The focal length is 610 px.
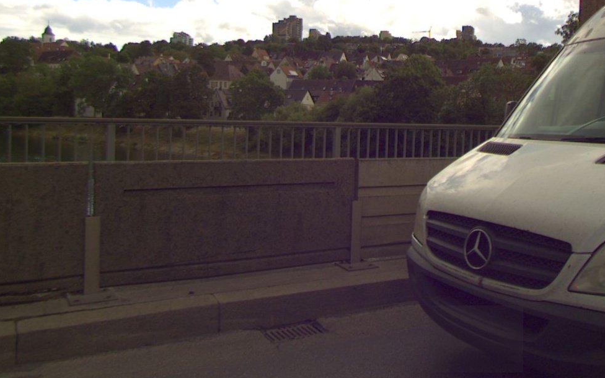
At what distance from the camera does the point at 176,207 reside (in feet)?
15.2

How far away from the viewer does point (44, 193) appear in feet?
14.0

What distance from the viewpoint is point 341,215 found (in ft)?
17.2

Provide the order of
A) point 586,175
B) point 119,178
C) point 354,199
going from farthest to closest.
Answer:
point 354,199, point 119,178, point 586,175

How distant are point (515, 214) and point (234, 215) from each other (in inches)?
84.3

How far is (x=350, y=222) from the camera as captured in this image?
527 cm

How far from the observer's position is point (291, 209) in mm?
5027

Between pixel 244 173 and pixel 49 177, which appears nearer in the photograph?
pixel 49 177

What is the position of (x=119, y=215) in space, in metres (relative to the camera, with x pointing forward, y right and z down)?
(4.46, -1.27, 0.17)

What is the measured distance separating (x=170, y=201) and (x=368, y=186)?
1725 millimetres

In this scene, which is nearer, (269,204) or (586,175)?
(586,175)

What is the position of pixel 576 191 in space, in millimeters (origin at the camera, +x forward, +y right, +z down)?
(3432, 1588, 21)

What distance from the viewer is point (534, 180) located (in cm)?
377

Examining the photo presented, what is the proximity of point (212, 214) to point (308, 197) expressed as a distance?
0.81 metres

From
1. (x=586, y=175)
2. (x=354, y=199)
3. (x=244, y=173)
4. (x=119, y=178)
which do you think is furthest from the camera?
(x=354, y=199)

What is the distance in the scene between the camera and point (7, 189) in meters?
4.14

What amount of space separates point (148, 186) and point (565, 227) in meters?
2.86

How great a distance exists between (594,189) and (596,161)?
0.35 metres

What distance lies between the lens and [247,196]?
486 centimetres

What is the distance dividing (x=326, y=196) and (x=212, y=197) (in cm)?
97

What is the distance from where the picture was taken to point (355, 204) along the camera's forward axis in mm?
5296

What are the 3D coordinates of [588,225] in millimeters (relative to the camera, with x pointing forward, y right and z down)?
(3336, 1610, 203)

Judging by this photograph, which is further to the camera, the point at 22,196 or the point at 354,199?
the point at 354,199
